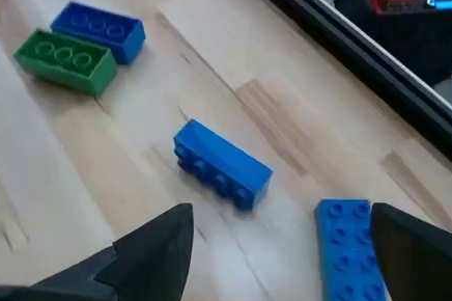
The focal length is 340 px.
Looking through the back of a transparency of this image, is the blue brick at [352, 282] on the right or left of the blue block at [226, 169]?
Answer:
left
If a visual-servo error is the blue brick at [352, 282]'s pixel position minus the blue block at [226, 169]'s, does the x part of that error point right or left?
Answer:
right
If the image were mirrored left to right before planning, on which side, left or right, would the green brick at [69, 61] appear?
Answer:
right
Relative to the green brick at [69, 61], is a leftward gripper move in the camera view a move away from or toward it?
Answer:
toward
